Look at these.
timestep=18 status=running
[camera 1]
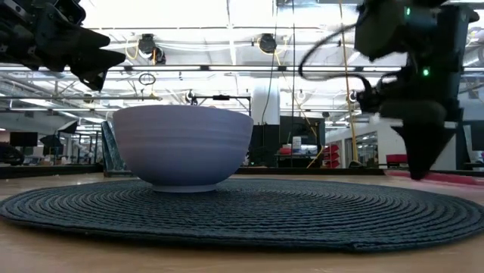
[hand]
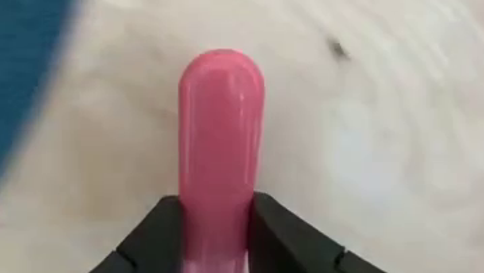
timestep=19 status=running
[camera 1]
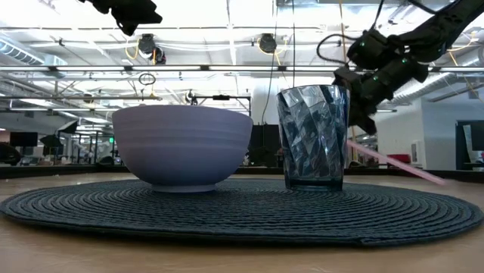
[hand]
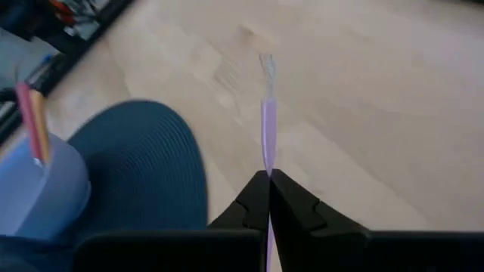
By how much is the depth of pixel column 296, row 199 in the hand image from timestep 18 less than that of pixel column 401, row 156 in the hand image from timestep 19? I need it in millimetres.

48 millimetres

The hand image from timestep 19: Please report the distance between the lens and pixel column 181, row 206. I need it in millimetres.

250 millimetres

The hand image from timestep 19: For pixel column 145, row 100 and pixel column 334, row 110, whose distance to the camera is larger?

pixel column 145, row 100

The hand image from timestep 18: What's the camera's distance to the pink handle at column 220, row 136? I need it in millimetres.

98 millimetres

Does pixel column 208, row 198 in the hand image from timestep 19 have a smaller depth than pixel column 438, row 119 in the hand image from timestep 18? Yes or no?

no

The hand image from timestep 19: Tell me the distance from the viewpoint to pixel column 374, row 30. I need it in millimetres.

230 millimetres

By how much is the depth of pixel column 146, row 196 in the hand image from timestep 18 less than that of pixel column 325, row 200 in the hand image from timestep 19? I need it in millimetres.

71 millimetres

